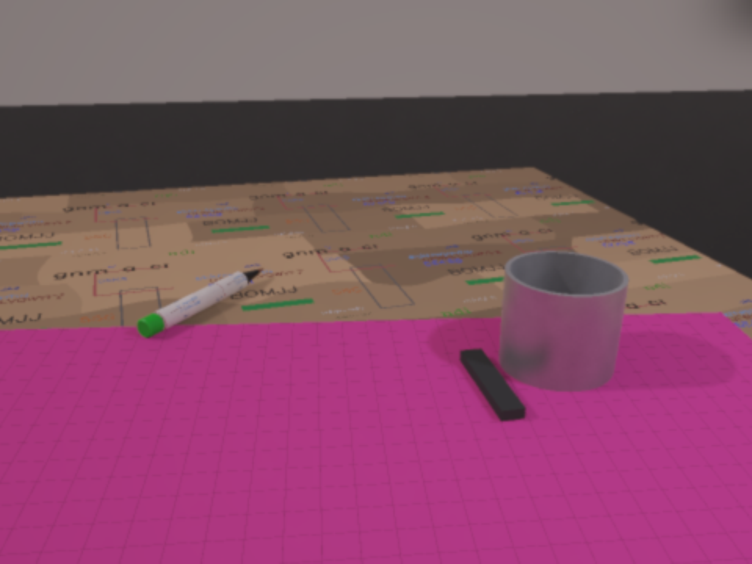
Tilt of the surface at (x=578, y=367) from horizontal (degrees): 89
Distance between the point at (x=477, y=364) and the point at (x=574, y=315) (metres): 0.064
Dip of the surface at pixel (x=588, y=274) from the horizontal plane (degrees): 90
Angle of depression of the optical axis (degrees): 23
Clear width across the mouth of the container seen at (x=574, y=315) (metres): 0.063
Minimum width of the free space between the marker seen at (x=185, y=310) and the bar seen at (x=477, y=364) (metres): 0.167
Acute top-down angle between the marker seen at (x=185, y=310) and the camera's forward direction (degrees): 30
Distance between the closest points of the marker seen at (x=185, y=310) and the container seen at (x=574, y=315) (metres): 0.184
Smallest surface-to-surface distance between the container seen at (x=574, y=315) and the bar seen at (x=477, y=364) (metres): 0.008
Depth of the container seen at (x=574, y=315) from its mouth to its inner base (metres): 0.048
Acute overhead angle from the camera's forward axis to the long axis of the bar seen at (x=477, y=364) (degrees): 13
